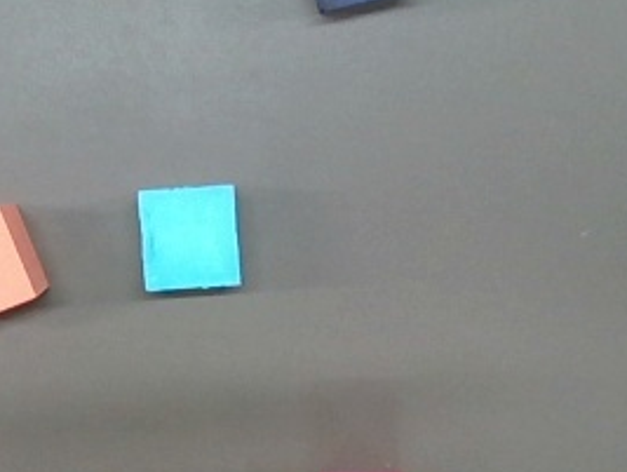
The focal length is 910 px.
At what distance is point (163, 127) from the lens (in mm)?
597

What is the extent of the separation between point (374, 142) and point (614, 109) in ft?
0.519

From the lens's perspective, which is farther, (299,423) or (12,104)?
(299,423)

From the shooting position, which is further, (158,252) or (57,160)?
(57,160)

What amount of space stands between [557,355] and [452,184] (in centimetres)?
14.0

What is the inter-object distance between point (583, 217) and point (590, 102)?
7.5 centimetres

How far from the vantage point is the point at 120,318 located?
0.602 m

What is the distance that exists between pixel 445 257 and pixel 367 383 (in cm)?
10.0

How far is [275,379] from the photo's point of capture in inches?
24.45

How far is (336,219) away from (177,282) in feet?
0.411

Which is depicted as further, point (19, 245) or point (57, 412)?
point (57, 412)

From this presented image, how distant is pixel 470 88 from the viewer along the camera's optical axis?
24.65 inches

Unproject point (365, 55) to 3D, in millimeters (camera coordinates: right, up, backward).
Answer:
(31, 115, -614)

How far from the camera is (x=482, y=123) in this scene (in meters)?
0.629

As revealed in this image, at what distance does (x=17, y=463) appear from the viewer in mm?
598

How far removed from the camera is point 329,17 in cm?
60.9

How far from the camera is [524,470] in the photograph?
0.653 meters

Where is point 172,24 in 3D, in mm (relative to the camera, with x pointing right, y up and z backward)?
(-92, 135, -593)

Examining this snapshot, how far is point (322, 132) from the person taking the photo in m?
0.613

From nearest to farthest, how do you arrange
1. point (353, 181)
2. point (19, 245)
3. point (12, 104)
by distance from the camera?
point (19, 245) → point (12, 104) → point (353, 181)

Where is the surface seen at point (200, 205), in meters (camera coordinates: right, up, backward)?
(-0.069, 0.018, -0.550)

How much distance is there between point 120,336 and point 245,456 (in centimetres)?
12.0

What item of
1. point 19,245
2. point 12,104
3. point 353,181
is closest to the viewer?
point 19,245
